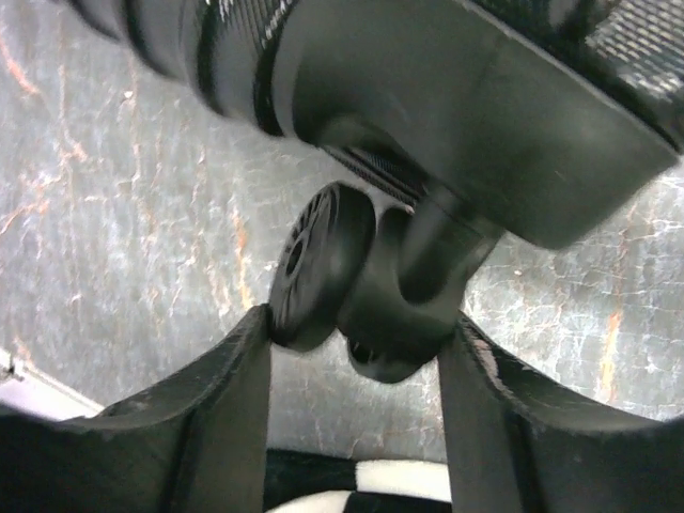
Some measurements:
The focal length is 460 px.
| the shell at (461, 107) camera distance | 0.079 m |
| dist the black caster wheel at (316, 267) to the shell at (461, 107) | 0.054 m |
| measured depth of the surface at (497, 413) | 0.068 m |
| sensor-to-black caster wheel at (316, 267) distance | 0.116 m |
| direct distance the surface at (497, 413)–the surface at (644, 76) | 0.058 m |
